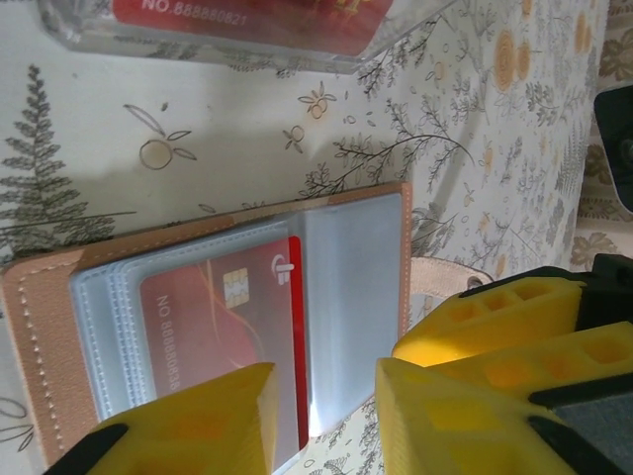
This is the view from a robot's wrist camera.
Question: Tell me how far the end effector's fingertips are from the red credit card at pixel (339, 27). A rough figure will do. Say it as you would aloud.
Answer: ten centimetres

